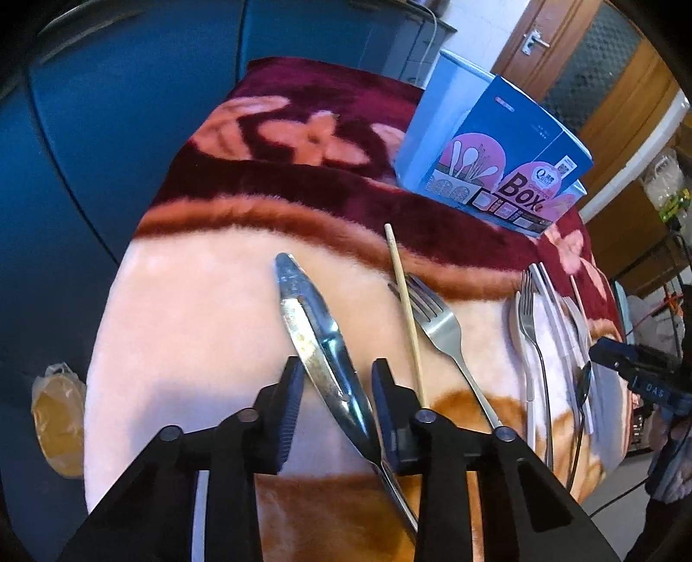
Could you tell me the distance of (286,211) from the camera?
160mm

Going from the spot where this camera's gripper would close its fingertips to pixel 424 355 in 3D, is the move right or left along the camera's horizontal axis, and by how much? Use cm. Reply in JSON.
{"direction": "right", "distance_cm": 4.7}

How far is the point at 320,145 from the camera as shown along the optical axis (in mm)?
212

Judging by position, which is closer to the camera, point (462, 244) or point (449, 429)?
point (449, 429)

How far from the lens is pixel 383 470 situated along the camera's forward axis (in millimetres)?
108

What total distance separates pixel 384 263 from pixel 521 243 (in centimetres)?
16.2

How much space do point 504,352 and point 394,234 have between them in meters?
0.111

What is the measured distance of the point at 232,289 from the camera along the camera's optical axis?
0.133 meters

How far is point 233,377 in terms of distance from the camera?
0.115m

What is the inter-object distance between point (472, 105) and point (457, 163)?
5.0 cm

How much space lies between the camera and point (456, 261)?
17.5 cm

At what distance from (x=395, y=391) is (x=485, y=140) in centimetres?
17.4

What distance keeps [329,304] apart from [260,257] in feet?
0.153

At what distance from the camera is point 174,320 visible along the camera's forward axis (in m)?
0.118

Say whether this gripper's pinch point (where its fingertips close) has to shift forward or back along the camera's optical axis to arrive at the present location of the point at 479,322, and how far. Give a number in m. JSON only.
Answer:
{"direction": "forward", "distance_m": 0.030}

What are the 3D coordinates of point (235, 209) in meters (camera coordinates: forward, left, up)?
(0.153, 0.066, 0.054)

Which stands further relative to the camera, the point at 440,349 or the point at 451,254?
the point at 451,254

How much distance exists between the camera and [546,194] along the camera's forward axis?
0.562ft

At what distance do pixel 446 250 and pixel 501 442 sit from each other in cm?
14.1

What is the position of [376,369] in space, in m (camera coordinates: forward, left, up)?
(0.111, -0.016, -0.032)

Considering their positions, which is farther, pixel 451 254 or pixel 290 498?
pixel 451 254

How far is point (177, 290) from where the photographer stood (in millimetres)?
125

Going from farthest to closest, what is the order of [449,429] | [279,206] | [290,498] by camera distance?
[279,206] → [290,498] → [449,429]

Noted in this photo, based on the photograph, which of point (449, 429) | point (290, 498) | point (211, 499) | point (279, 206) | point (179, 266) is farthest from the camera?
point (279, 206)

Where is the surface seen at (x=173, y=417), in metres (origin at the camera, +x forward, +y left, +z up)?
(0.099, 0.079, -0.058)

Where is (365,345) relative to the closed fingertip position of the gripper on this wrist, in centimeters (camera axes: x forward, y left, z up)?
(0.6, -1.3, 0.9)

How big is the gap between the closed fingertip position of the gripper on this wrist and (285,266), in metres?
0.058
